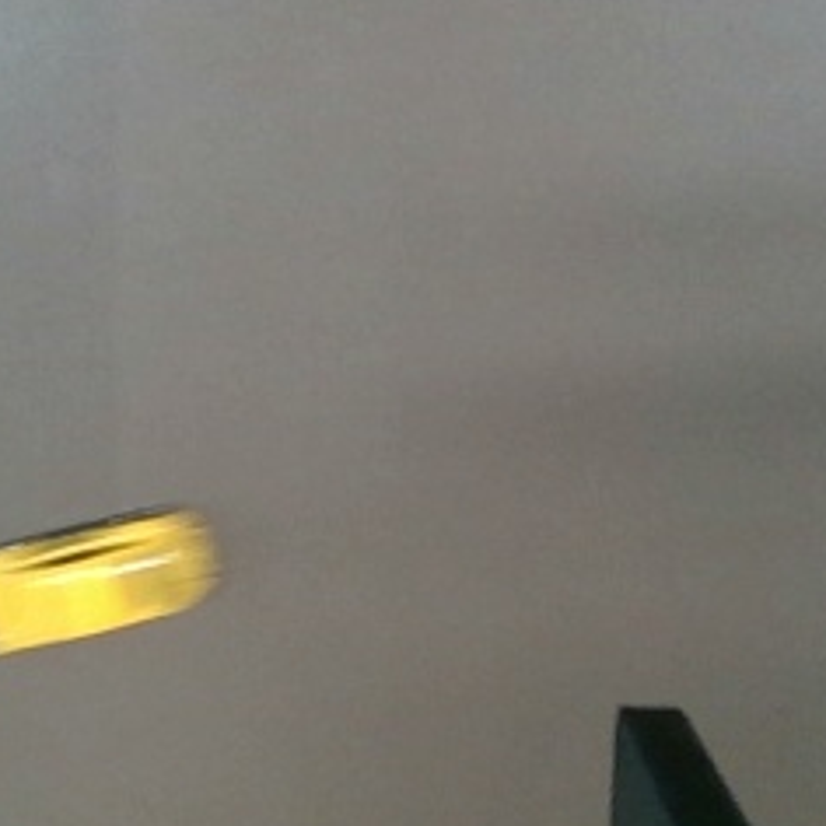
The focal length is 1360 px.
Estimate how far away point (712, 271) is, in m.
0.615
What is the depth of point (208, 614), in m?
0.635
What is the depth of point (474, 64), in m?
0.602
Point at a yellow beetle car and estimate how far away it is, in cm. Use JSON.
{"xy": [85, 579], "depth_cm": 63.0}
